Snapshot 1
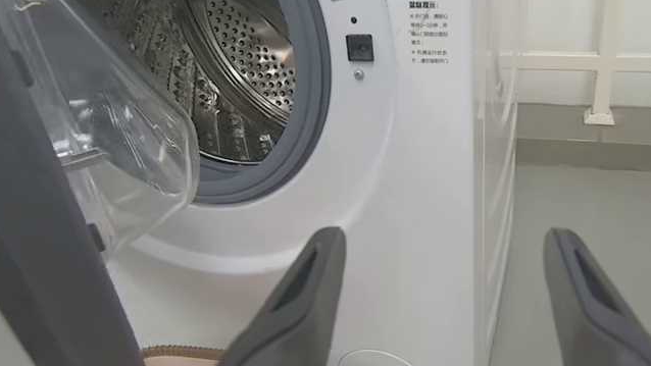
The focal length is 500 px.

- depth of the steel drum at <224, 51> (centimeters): 92.7
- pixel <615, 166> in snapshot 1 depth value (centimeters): 109.6
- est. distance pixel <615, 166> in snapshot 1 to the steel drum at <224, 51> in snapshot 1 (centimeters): 89.0
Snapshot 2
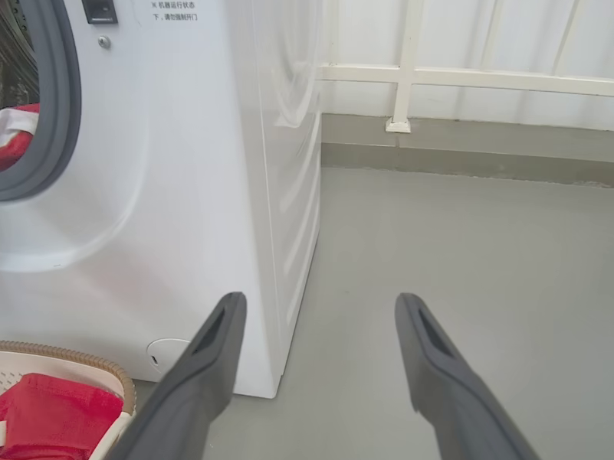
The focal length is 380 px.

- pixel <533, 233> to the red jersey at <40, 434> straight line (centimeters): 95.2
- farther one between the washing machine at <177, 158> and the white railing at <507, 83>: white railing
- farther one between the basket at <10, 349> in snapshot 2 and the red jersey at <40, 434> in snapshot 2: basket
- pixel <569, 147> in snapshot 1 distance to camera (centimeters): 112.8
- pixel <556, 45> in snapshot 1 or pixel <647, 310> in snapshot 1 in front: pixel <647, 310> in snapshot 1
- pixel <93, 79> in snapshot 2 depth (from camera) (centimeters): 30.1
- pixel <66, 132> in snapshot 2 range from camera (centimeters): 32.8
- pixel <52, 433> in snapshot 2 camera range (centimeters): 35.5
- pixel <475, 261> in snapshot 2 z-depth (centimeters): 77.6
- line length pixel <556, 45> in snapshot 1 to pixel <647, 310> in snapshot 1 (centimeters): 76.5
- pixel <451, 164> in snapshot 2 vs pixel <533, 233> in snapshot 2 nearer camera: pixel <533, 233> in snapshot 2
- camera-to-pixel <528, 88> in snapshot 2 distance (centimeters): 106.5
